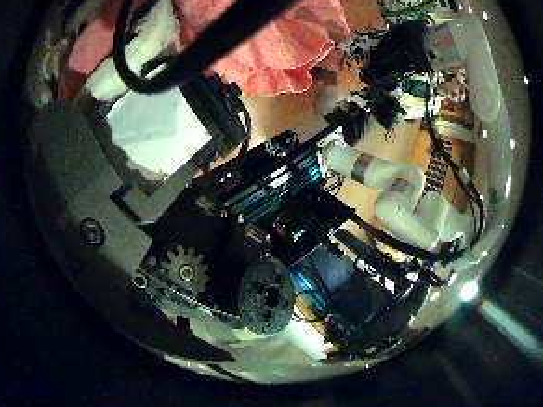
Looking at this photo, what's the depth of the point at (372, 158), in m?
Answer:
0.334 metres
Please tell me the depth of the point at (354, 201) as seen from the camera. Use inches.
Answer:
99.1 inches
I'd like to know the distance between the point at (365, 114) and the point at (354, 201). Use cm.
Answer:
208.1 centimetres
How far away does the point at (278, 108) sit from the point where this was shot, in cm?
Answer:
24.2 centimetres
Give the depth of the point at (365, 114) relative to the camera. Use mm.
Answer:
717 millimetres
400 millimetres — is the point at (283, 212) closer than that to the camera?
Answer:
nope
